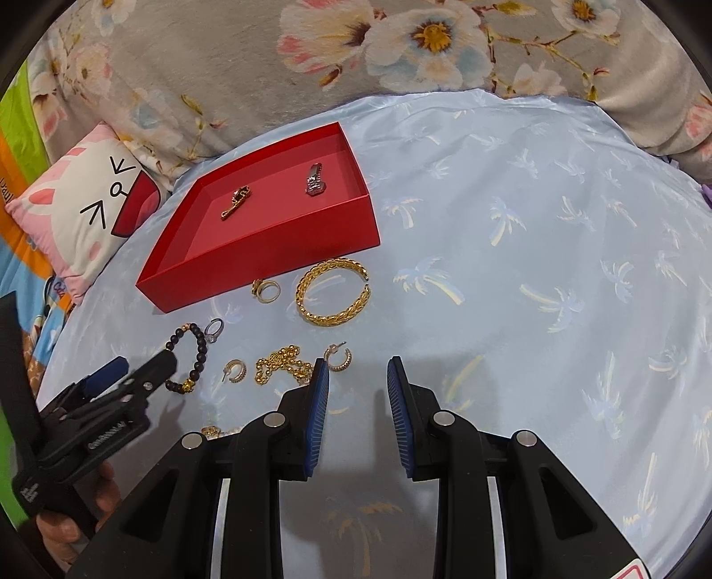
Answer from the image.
### What depth does the camera see the spot at pixel (x=458, y=73) at (cm)?
34.4 centimetres

### Give the depth of the spot at pixel (x=369, y=451) relative to the camera. In cm, please.
13.1 centimetres

### please estimate depth for the spot at pixel (x=297, y=109)
In cm, please.
43.9 centimetres

